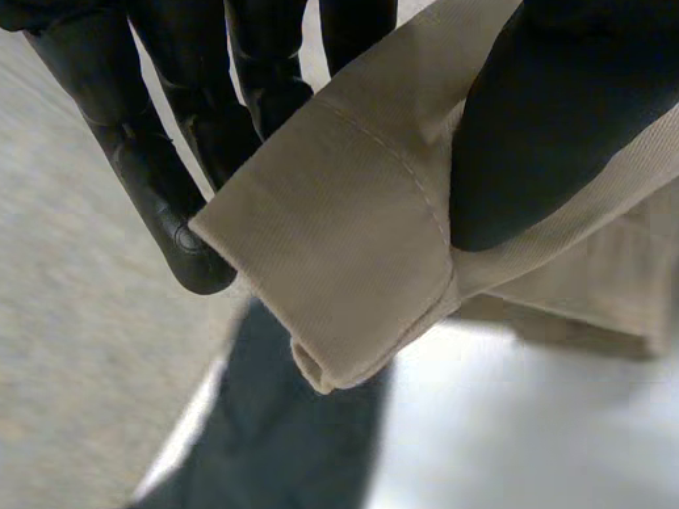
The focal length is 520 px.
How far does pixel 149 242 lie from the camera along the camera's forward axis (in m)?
0.58

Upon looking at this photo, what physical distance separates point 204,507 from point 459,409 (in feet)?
0.47

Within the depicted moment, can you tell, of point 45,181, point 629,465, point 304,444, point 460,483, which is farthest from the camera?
point 45,181

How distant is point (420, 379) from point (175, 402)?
0.40m

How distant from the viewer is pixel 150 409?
0.57 meters

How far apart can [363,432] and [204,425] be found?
0.319 feet

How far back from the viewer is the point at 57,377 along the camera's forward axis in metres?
0.53

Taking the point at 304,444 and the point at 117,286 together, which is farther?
the point at 117,286

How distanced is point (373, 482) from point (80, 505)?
0.43m

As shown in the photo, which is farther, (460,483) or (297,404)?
(297,404)

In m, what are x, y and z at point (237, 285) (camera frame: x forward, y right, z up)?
(0.628, -0.125, -0.038)

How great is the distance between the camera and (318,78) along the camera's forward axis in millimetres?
703

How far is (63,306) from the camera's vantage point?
538 millimetres

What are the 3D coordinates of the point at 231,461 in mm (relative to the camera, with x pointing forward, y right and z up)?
(261, -56, -107)

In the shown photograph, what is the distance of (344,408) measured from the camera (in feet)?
0.87

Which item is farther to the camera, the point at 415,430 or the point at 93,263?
the point at 93,263

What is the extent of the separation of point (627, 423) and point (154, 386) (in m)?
0.51

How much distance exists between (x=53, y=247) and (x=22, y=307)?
6.9cm

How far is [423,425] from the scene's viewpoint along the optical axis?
0.26 meters

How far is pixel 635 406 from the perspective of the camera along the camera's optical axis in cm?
18.2

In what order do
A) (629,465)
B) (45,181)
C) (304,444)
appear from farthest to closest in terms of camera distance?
(45,181)
(304,444)
(629,465)

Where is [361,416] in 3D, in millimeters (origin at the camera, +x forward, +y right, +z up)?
(266, 12, -85)

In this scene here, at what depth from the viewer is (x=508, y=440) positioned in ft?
0.69
